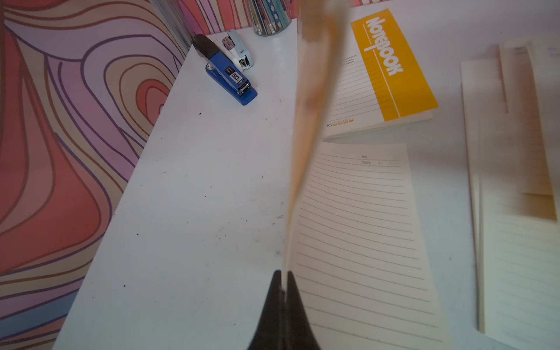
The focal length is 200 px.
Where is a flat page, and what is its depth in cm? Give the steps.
Position in the image: (357, 227)
Edges: (288, 266), (421, 237)
Apparent size = √((421 − 288)² + (266 − 237)²) = 136 px
Real size ≈ 13.8 cm
Distance = focal length × real size ÷ apparent size = 200 × 13.8 ÷ 136 = 20.3 cm
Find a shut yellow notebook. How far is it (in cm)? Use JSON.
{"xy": [391, 66], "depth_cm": 27.1}
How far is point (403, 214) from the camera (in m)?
0.208
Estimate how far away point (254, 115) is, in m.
0.319
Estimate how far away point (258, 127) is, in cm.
30.7
